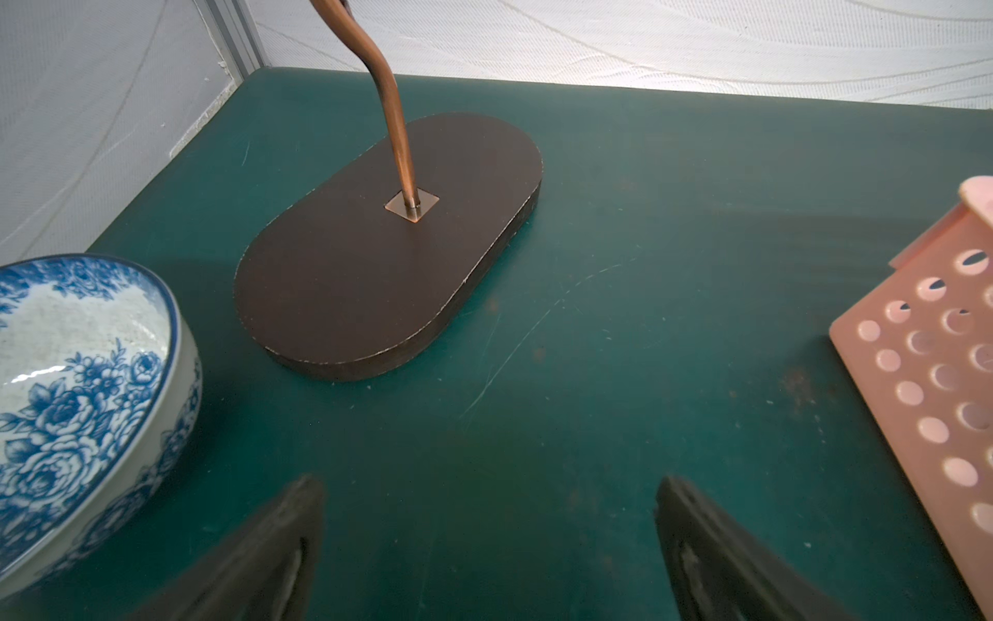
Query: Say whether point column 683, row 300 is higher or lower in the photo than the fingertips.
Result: higher
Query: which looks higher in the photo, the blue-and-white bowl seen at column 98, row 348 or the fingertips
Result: the blue-and-white bowl seen at column 98, row 348
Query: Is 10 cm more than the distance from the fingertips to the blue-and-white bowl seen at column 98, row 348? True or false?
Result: false
